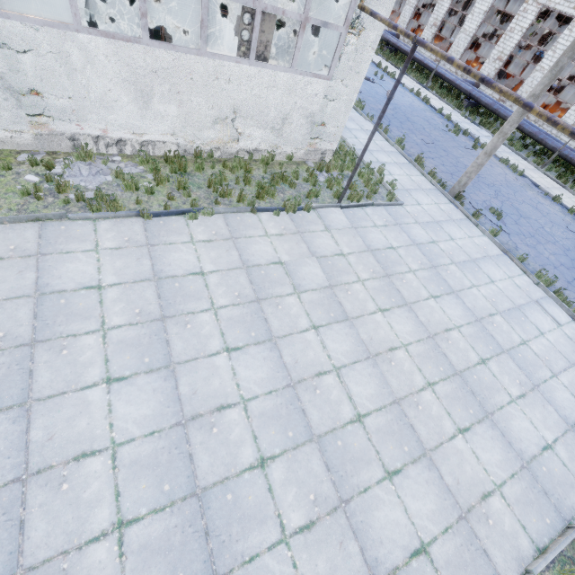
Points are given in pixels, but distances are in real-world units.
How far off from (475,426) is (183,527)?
5775 millimetres

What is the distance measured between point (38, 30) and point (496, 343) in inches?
507

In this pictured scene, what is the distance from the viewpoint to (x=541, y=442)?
622cm

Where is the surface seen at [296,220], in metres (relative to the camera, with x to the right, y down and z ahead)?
(0.29, -2.02, 8.69)

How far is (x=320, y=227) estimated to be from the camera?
346 inches

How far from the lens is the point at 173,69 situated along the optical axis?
24.0 ft

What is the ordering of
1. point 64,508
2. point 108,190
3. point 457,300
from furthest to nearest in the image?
point 457,300 > point 108,190 > point 64,508

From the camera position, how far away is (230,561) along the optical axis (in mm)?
3805

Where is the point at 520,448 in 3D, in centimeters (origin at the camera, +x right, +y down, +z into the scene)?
(486, 336, 599)

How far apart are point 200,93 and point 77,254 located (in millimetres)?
5449

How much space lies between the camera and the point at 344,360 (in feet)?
20.1

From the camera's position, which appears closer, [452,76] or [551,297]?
[551,297]

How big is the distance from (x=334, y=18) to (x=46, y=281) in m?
12.0

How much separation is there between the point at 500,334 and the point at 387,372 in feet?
13.7

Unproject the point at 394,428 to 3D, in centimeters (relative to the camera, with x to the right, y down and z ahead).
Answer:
(207, 271, 554)

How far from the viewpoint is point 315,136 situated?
34.2 feet

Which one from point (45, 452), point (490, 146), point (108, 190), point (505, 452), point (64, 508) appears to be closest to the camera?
point (64, 508)

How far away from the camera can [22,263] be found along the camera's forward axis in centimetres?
554

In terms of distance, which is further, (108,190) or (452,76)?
(452,76)

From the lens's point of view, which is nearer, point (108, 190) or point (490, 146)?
point (108, 190)

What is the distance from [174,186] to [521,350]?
34.8ft

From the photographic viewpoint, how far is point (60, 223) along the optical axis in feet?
20.8

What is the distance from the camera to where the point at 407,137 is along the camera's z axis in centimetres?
1595
